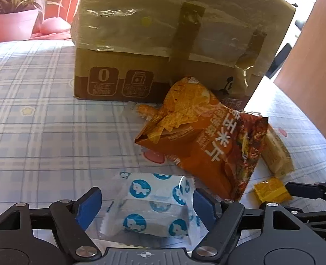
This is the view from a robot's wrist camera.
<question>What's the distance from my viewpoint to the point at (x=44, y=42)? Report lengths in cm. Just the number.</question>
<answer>35.6</answer>
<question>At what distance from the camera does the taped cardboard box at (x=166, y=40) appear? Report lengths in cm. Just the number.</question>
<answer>21.6</answer>
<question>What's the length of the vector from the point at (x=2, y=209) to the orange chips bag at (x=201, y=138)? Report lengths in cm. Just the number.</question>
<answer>19.4</answer>
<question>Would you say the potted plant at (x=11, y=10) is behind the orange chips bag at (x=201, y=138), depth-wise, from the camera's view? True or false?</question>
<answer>True.</answer>
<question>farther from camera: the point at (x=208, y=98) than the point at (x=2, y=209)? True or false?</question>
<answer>True.</answer>
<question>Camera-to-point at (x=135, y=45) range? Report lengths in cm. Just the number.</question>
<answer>21.2</answer>
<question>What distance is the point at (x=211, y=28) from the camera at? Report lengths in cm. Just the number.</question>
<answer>21.7</answer>
